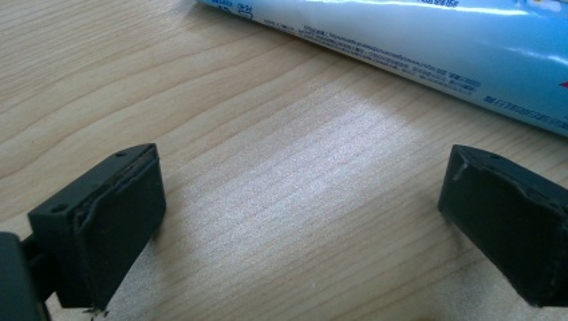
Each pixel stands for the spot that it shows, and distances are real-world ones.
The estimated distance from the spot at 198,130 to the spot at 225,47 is 4.1 centimeters.
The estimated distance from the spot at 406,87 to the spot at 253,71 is 6.3 centimeters.
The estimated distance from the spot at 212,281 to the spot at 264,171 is 3.9 centimeters.
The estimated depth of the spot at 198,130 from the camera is 10.9 centimeters.
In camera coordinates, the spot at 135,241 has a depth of 7.4 centimeters.
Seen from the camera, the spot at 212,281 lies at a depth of 8.9 centimeters.
